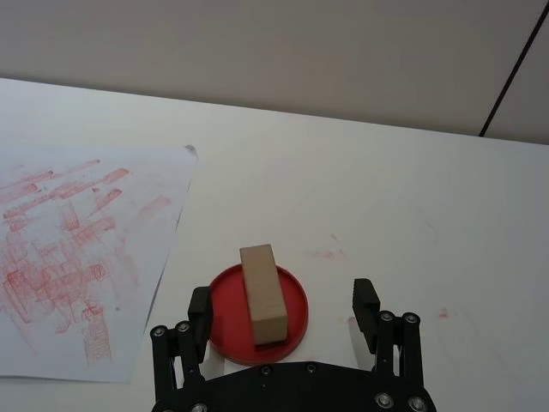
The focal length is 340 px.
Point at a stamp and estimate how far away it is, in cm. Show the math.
Position in the image: (263, 294)
Opposite edges: (256, 246), (273, 342)
Size in pixels = √((273 - 256)² + (342 - 246)²) = 97 px
Actual size ≈ 5.3 cm
Depth = focal length · actual size / size in pixels = 340 · 5.3 / 97 = 18.6 cm
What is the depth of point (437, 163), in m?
0.318
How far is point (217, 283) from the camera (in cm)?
21.2
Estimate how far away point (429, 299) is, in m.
0.218
